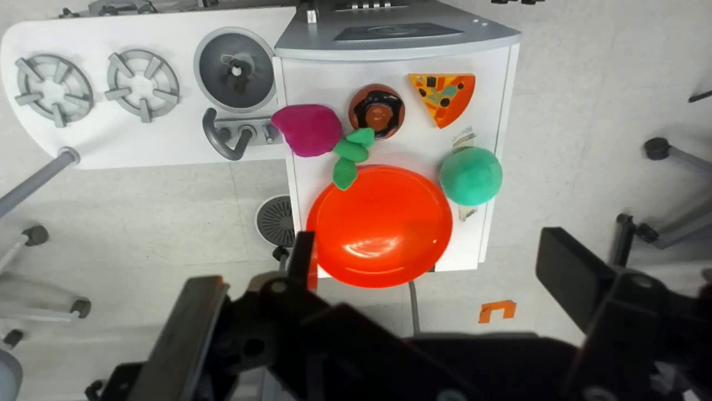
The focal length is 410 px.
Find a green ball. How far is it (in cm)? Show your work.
Location: (471, 176)
Opposite edges: (442, 189), (499, 163)
Span in the image = √((499 - 442)² + (189 - 163)²) = 63 px
Actual span ≈ 6.8 cm
Depth = focal length · actual span / span in the image = 410 · 6.8 / 63 = 44.3 cm
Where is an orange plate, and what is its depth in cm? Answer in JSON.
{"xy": [380, 223], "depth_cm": 53.0}
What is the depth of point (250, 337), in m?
0.11
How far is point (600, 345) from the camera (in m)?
0.08
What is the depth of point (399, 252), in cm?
55.3
